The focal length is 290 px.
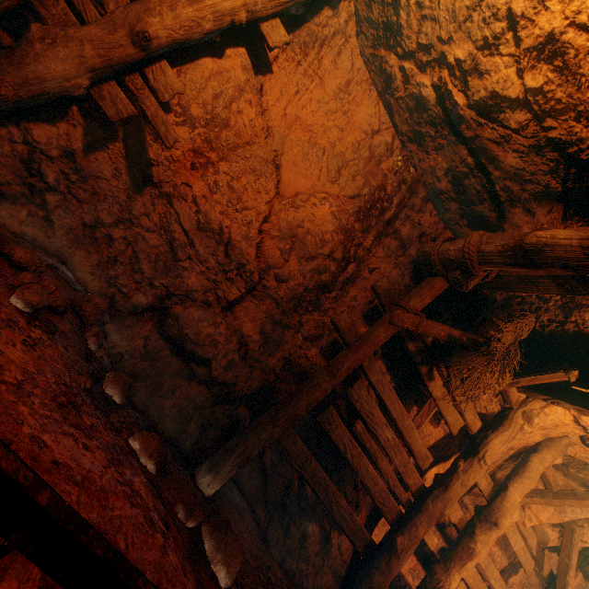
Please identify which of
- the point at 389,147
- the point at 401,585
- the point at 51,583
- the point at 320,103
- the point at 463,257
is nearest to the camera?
the point at 51,583

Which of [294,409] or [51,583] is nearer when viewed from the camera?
[51,583]

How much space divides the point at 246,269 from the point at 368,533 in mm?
4118

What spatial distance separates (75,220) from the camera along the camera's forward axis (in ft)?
9.77

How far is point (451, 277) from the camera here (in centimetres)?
363

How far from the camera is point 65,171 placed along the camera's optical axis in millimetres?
2787

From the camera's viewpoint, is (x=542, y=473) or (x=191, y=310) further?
(x=542, y=473)

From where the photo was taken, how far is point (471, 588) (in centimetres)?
479

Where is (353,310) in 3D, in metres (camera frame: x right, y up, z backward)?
(0.82, -0.22, -4.06)

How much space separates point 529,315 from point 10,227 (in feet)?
20.0

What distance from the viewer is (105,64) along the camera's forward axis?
2.40 meters

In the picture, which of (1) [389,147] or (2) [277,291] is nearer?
(2) [277,291]

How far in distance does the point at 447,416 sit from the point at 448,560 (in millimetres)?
2083

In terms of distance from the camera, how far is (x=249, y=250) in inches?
134

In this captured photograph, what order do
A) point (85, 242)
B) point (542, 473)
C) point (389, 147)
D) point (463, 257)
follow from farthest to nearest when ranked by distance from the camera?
point (542, 473)
point (389, 147)
point (463, 257)
point (85, 242)

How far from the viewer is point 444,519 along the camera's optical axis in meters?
3.96

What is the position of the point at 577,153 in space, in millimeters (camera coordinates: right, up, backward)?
(2487, 1241, -2588)

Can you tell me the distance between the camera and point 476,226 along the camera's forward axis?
402 cm

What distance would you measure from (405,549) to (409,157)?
5.25 m

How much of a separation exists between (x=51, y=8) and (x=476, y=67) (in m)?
3.78

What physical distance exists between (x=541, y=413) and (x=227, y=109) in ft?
19.8

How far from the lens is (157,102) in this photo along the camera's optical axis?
2.89 meters

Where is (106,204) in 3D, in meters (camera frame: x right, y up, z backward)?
(-1.96, 0.93, -3.06)
